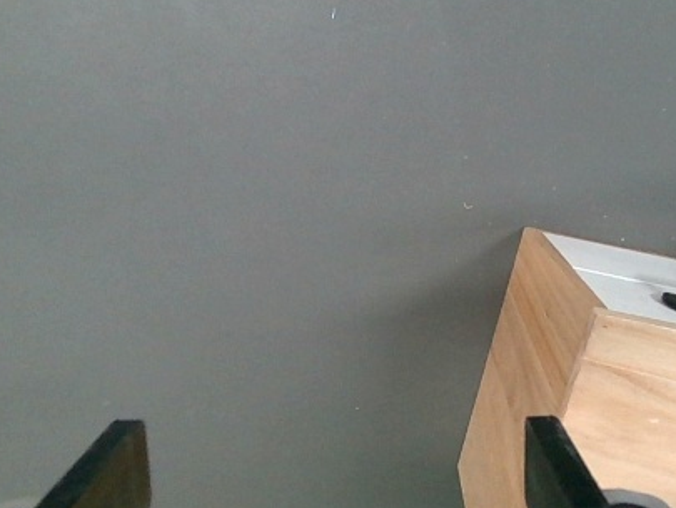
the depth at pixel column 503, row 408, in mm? Around 530mm
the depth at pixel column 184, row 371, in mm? Around 647mm
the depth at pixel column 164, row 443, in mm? Around 672mm
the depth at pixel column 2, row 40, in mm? Around 565mm
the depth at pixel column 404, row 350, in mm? Around 624mm
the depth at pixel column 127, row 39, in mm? Around 557mm
